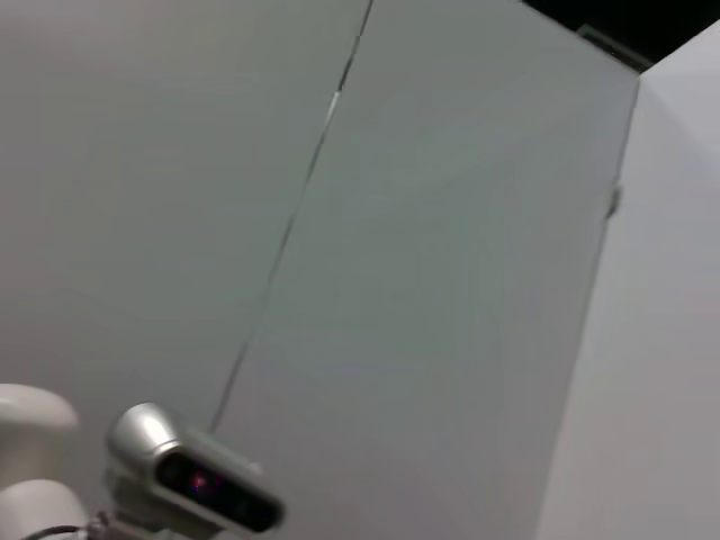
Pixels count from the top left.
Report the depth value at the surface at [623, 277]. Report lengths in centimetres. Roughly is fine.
Roughly 85 cm

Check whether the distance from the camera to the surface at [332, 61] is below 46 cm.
No

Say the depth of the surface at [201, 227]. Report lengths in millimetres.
Roughly 703 mm

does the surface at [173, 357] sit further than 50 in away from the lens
No

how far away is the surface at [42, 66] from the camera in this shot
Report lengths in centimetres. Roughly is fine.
Roughly 66 cm

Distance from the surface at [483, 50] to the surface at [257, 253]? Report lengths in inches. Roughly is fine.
Roughly 16 in

